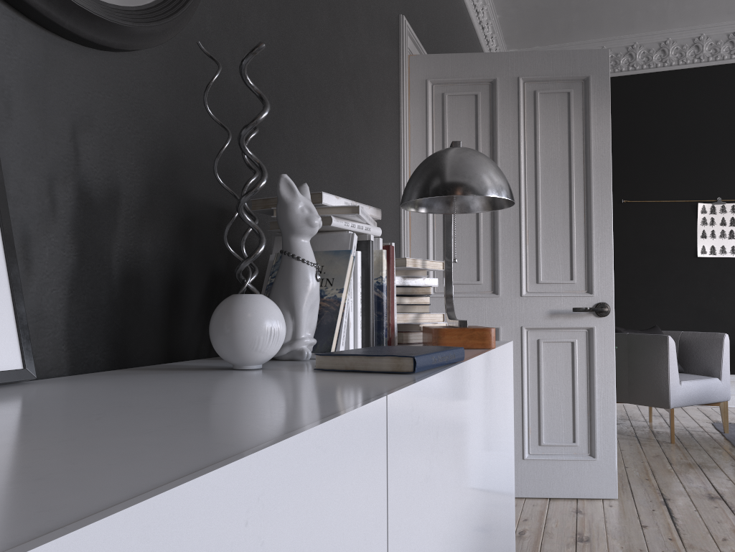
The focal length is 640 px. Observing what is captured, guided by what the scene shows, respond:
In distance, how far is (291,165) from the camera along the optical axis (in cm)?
205

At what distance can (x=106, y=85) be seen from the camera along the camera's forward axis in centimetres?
125

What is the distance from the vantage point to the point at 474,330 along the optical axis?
5.62 ft

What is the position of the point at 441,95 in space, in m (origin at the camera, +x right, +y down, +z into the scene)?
(0.40, -1.05, 3.46)

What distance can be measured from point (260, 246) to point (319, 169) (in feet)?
3.95

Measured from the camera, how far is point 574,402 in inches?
132

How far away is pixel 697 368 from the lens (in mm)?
5188

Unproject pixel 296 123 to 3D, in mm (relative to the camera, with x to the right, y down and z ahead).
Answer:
(-235, -540, 2091)

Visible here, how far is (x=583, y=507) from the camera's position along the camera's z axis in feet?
10.4

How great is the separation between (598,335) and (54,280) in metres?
2.85

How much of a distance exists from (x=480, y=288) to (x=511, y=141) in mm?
801

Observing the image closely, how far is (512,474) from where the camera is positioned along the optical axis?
2093mm

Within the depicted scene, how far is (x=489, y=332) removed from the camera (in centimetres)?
171

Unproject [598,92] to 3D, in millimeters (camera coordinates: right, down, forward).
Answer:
(1228, -1044, 3388)

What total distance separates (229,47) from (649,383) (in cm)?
422

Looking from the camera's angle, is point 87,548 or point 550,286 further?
point 550,286

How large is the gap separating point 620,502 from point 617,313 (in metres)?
3.92

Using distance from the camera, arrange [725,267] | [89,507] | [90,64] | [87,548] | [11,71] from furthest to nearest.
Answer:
[725,267]
[90,64]
[11,71]
[89,507]
[87,548]

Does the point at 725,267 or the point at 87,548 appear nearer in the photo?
the point at 87,548

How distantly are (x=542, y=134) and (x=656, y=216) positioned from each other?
394 cm

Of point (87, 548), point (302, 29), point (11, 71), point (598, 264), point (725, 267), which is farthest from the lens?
point (725, 267)

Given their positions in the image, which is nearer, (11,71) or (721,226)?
(11,71)

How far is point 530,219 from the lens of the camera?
3408 mm
